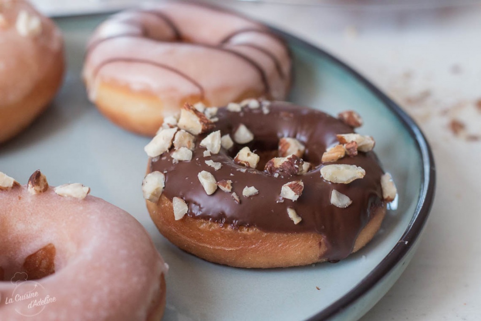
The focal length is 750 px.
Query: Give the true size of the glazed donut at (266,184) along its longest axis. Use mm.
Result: 85
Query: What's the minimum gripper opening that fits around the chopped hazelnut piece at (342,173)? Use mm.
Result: 6
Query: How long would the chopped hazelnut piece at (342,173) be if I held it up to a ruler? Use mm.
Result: 15
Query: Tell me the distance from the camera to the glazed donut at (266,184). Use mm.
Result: 251
